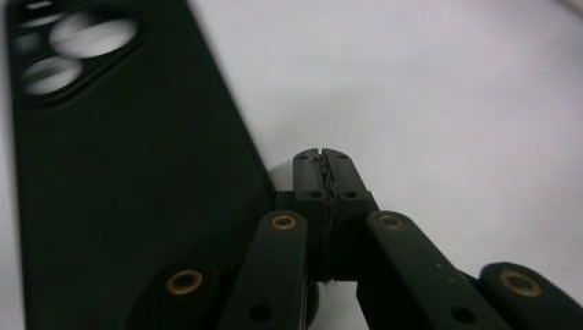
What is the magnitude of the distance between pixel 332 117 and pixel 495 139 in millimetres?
73

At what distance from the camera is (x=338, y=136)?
0.123 meters

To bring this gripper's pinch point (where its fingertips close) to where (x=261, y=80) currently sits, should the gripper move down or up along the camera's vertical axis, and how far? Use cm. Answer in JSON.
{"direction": "up", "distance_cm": 4.5}

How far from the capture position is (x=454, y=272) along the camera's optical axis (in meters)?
0.052

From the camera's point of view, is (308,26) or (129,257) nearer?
(129,257)

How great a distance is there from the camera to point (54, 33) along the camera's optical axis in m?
0.107

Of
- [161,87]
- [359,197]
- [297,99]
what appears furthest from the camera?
[297,99]

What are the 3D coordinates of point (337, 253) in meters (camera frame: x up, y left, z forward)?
(-0.023, -0.012, 0.076)

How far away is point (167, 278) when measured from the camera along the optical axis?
54 mm

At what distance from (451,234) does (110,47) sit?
0.464 ft

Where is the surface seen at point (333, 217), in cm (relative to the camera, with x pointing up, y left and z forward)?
(-1.3, -1.0, 7.4)

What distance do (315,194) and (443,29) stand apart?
0.446 feet

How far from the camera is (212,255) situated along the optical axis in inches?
3.16

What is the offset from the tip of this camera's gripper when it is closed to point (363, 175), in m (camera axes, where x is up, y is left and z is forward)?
(0.004, -0.019, 0.003)

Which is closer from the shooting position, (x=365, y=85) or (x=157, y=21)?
(x=157, y=21)

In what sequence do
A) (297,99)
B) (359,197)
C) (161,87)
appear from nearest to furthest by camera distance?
(359,197) < (161,87) < (297,99)

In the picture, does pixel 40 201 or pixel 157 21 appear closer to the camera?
pixel 40 201

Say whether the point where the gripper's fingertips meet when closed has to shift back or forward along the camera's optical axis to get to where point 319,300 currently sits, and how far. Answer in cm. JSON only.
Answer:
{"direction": "back", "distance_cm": 2.5}

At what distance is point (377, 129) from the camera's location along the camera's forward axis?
0.126 m

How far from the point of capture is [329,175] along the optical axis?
0.278 feet

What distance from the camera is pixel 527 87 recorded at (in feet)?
0.480

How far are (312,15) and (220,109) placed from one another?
85 mm

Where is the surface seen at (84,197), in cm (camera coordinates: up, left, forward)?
(-0.9, 5.9, 8.4)

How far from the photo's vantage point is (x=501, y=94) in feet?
0.467

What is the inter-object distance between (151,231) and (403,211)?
0.085 meters

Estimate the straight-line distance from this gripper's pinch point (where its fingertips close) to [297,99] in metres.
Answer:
0.040

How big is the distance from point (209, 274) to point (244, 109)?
82 mm
